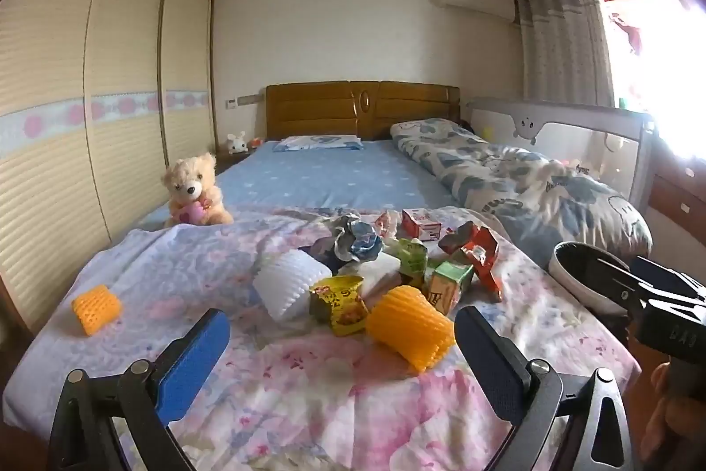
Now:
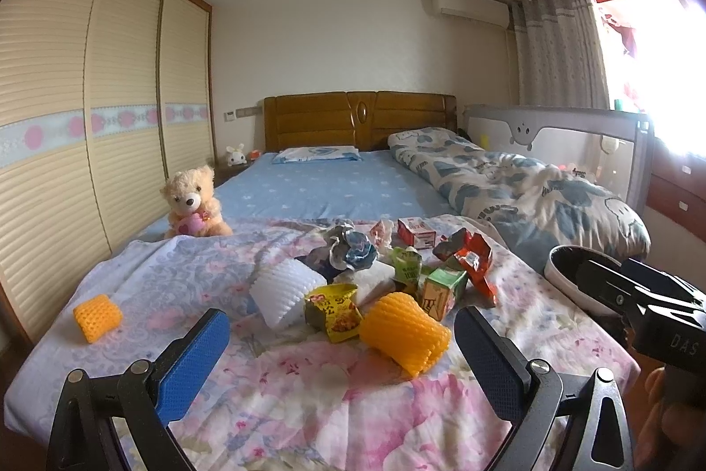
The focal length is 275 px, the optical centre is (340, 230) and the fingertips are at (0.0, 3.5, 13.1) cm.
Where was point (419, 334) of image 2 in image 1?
[427, 328]
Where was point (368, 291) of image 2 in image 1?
[373, 283]
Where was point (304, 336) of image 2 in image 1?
[308, 329]
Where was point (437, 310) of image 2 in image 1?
[443, 304]
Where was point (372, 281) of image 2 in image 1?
[377, 273]
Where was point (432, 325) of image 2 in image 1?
[440, 320]
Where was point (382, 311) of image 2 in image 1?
[389, 304]
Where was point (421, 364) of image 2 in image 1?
[428, 359]
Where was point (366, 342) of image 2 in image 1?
[372, 336]
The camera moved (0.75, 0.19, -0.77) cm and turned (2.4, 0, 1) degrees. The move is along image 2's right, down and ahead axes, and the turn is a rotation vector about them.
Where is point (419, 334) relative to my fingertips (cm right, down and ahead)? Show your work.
In image 1: (427, 328)
Lens distortion: too large to triangulate
Estimated depth ≈ 22.2 cm
Right of the camera ≈ 6.9 cm
Down from the camera ≈ 9.1 cm
Offset = (right, down, depth) − fingertips = (6.9, 9.1, 22.2) − (0.0, 3.5, 13.1) = (6.9, 5.6, 9.1) cm
Is that point where the fingertips would close? no
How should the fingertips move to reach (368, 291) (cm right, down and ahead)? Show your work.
In image 1: (373, 283)
Lens distortion: small
Without the rotation = (373, 283) rotated by (-2.4, 0, -1) degrees = (374, 294)
Parallax in x = 374 − 368 = 6 px, too small to triangulate
Estimated depth ≈ 33.3 cm
Right of the camera ≈ 3.5 cm
Down from the camera ≈ 7.5 cm
Offset = (right, down, depth) − fingertips = (3.5, 7.5, 33.3) − (0.0, 3.5, 13.1) = (3.5, 4.0, 20.2) cm
Is that point where the fingertips would close? no
